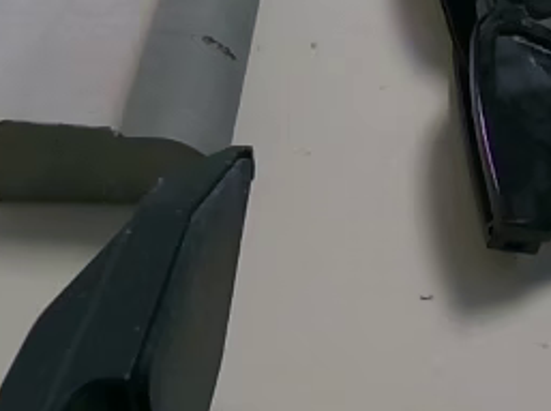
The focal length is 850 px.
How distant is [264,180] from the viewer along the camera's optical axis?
9.41 inches

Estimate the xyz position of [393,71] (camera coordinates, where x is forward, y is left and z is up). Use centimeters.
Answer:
(25.9, -3.6, 4.1)

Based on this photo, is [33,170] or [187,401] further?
[33,170]

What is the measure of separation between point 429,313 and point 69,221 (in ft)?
0.321

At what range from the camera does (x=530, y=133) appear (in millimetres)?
215

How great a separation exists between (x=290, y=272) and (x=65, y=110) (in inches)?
3.39

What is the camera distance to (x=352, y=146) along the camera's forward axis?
9.57 inches

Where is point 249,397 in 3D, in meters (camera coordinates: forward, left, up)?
(0.202, 0.005, -0.044)

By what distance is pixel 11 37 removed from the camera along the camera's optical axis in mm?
275

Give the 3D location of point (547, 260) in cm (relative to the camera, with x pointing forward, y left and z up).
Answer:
(21.5, -7.1, -1.5)

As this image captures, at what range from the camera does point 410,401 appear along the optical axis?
0.197 m

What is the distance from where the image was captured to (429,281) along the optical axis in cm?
21.5

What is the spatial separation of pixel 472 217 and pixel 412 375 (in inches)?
1.91

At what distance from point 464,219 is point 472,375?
0.147 ft

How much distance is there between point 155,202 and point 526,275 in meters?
0.135

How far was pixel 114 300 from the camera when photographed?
0.295ft

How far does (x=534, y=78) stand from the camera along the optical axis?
22.6cm

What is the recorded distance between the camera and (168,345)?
8.9 cm

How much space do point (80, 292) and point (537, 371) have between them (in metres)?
0.137
